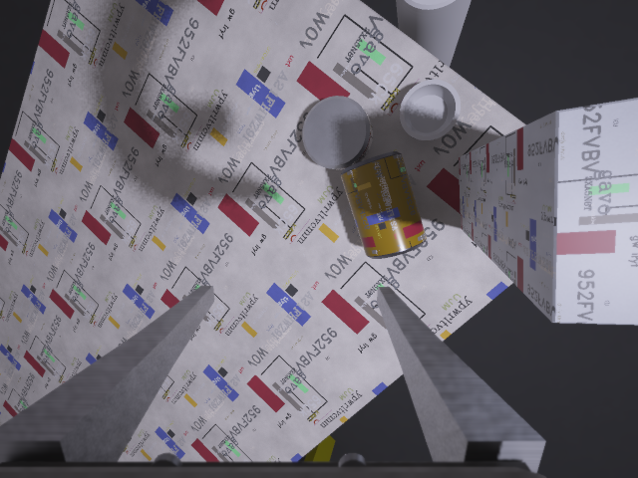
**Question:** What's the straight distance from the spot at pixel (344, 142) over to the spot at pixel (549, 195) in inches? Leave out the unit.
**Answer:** 10.2

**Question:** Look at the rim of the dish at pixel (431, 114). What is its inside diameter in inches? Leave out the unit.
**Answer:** 2.1

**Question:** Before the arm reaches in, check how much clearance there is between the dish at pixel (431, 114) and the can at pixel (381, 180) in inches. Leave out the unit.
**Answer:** 0.9

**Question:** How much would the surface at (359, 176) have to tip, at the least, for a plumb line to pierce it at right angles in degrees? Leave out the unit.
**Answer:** 17

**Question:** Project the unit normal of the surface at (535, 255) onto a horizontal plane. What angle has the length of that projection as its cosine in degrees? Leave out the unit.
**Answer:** 0

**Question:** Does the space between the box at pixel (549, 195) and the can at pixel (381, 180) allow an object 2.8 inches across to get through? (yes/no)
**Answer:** No.

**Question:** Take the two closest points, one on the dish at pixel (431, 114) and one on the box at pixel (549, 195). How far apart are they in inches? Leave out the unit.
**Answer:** 1.2

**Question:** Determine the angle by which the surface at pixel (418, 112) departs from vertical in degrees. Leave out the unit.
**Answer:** 90

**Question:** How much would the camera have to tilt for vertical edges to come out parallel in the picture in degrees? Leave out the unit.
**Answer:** 69

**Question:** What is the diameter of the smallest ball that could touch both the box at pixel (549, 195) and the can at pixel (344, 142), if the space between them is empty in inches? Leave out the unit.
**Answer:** 4.1

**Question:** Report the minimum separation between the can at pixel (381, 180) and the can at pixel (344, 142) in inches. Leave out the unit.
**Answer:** 0.2

